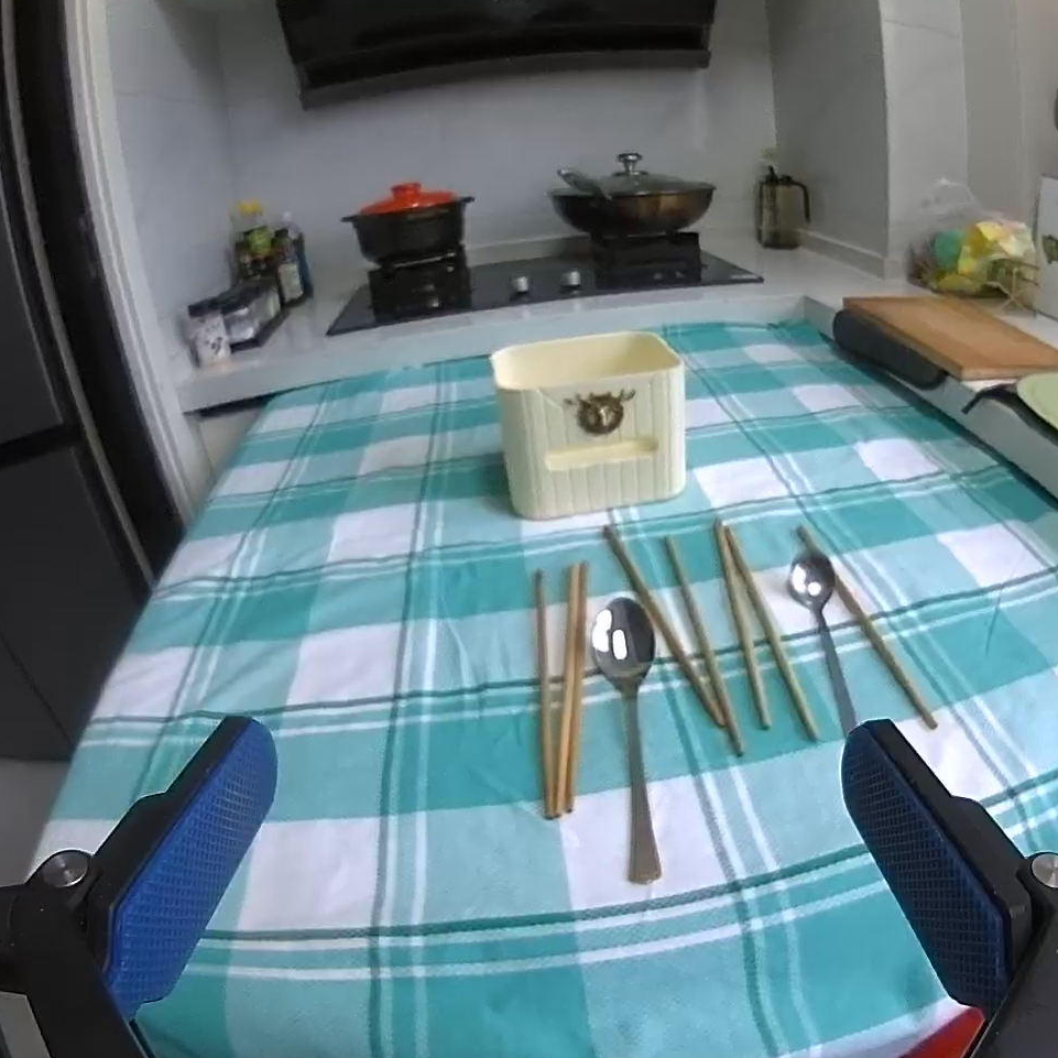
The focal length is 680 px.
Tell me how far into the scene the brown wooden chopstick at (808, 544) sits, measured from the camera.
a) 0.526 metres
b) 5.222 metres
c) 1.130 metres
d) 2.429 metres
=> a)
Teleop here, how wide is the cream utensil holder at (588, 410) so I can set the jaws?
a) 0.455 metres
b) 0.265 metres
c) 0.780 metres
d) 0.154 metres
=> d)
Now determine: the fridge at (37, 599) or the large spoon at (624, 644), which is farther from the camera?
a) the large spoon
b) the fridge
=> b)
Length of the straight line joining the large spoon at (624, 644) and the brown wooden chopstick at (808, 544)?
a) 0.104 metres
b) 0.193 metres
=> b)
